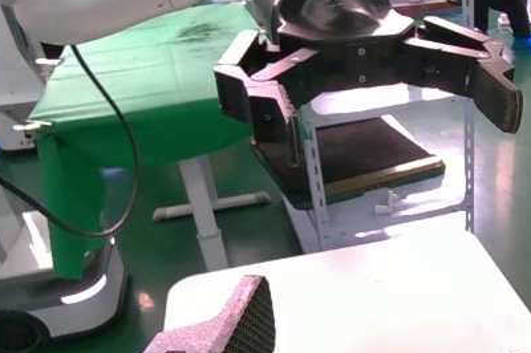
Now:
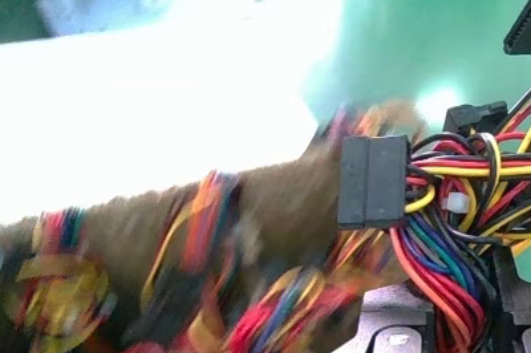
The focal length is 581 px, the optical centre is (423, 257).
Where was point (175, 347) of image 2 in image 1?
out of view
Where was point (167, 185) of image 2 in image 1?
out of view
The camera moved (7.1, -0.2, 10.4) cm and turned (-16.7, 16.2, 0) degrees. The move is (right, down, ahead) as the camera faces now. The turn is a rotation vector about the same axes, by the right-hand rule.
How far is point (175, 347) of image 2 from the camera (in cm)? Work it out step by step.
In image 1: out of view, so can't triangulate
Depth ≈ 31.3 cm
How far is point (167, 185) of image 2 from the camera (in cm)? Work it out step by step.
In image 1: out of view, so can't triangulate
Depth ≈ 36.7 cm
